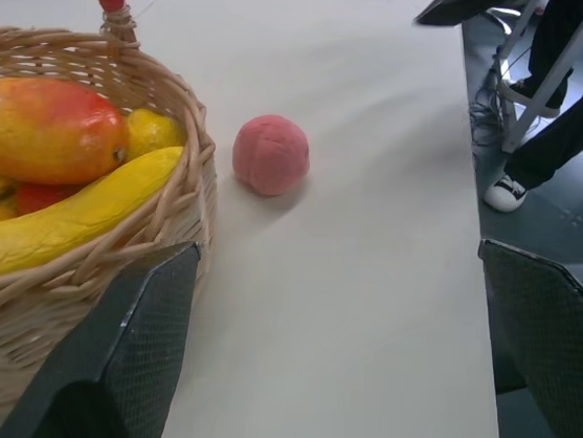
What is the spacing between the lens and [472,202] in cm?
32.4

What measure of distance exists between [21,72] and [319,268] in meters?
0.22

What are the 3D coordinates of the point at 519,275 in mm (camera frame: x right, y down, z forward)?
(48, 12, 86)

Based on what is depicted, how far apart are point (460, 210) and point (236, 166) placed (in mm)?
174

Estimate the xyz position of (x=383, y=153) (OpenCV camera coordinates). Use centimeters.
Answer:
(7.9, -5.6, 35.4)

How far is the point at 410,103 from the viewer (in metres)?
0.41

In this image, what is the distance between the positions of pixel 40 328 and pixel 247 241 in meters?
0.14

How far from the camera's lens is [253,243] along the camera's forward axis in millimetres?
276

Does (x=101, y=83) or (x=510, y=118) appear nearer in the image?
(x=101, y=83)

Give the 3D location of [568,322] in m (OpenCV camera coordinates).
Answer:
(0.048, 0.018, 0.070)

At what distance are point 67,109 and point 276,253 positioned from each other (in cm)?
14.5

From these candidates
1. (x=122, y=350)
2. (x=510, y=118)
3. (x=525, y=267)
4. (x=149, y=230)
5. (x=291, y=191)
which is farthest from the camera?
(x=510, y=118)

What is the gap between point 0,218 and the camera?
8.31 inches

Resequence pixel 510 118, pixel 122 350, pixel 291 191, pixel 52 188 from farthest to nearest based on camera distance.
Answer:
1. pixel 510 118
2. pixel 291 191
3. pixel 52 188
4. pixel 122 350

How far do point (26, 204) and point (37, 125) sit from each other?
1.75 inches

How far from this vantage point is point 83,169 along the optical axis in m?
0.21

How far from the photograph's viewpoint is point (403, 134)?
377 mm

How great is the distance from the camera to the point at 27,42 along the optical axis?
24.1 centimetres

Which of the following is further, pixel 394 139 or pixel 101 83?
pixel 394 139

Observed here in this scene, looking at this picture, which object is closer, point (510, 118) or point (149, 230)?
point (149, 230)

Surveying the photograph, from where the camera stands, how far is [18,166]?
0.21 meters

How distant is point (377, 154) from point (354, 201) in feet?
0.21

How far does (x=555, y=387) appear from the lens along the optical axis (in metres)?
0.07
